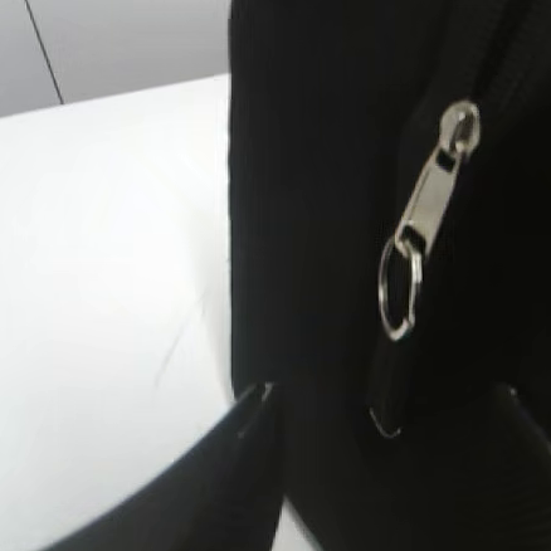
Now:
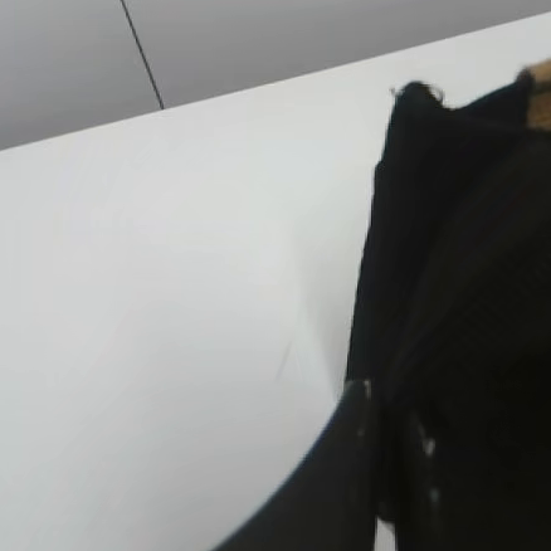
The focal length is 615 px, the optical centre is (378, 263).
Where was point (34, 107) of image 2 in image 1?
out of view
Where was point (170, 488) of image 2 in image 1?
out of view
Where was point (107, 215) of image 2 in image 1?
out of view
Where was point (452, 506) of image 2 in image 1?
on the gripper
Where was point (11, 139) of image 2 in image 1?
out of view
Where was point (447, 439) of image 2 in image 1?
on the gripper
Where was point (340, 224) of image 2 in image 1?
[206, 199]
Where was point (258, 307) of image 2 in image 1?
[96, 282]
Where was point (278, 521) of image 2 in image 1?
on the gripper
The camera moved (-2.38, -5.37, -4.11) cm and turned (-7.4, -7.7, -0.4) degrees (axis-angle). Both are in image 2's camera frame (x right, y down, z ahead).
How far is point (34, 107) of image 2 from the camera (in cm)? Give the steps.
In image 1: out of view, so can't triangulate
Estimated depth ~ 47.1 cm
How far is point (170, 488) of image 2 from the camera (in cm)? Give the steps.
In image 1: out of view, so can't triangulate
Estimated depth ~ 27.0 cm
